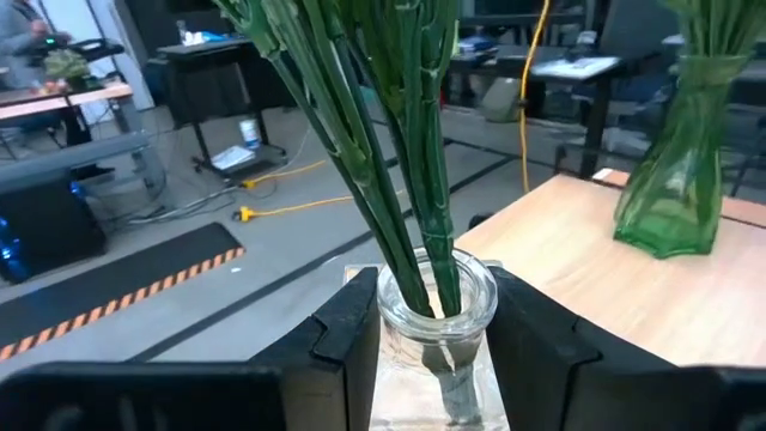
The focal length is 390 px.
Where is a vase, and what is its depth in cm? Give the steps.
Position in the image: (668, 207)
Opposite edges: (659, 258), (695, 56)
Size in the image = √((695 - 659)² + (258 - 56)²) = 205 px
True size ≈ 13.2 cm
Distance = focal length × true size / size in the image = 390 × 13.2 / 205 = 25.1 cm
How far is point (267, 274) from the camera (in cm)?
239.7
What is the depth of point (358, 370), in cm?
7.2
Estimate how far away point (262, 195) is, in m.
3.282
